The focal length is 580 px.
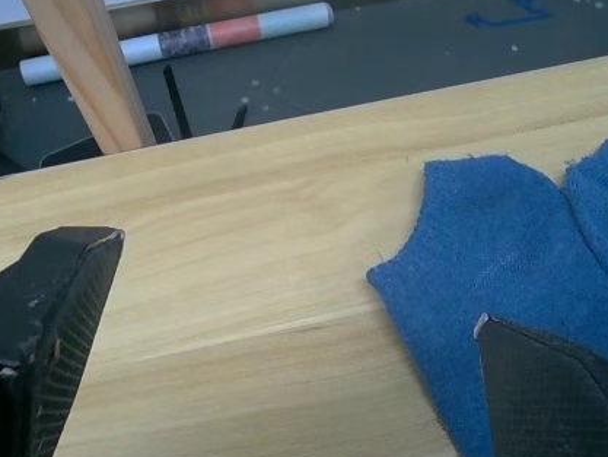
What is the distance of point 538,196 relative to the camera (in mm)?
250

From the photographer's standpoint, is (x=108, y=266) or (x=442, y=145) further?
(x=442, y=145)

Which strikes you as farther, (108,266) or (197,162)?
(197,162)

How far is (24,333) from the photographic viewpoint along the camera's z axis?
0.060 metres

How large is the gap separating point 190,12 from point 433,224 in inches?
36.05

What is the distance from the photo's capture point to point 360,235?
0.264m

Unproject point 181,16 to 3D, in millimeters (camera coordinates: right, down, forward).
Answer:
(-223, -381, 1041)

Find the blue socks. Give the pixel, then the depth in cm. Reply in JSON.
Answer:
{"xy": [560, 267], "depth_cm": 23.6}

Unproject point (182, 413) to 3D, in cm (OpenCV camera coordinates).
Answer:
(-5.1, 7.8, 23.2)

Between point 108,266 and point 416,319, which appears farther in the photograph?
point 416,319

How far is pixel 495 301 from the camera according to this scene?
23.2 centimetres

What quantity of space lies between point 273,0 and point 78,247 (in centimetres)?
108.1

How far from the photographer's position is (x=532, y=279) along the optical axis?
0.770 ft

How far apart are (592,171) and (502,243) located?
0.169 feet

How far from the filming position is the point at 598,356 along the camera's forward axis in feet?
0.271

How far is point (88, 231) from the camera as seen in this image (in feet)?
0.286

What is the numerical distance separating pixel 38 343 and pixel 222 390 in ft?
0.604

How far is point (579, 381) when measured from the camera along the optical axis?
76mm
